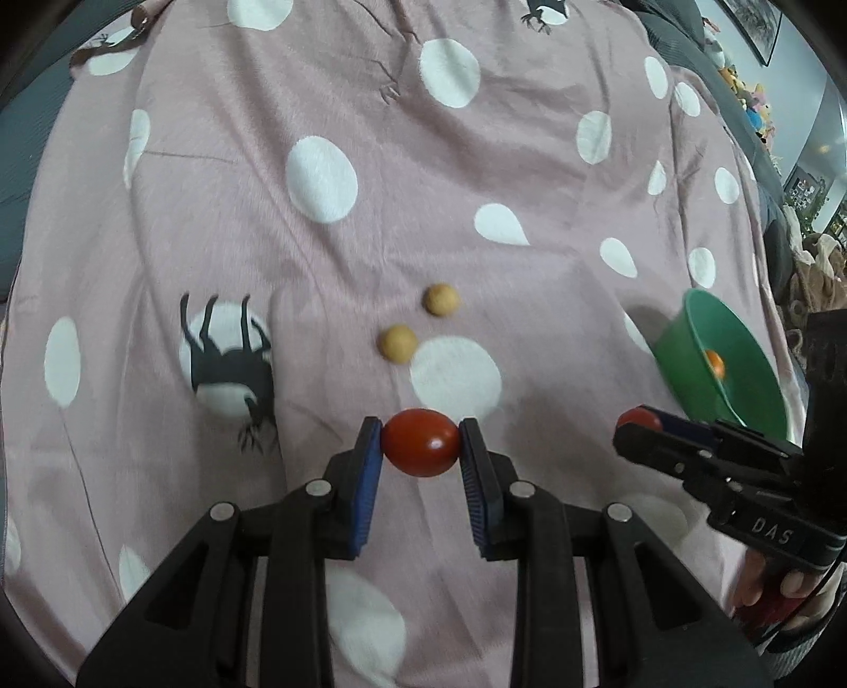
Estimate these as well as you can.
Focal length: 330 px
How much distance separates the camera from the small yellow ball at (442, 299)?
roughly 25.5 cm
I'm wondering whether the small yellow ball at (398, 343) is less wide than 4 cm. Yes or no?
yes
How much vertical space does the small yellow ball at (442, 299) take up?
roughly 2.2 cm
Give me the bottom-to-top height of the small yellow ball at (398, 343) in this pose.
roughly 1.8 cm
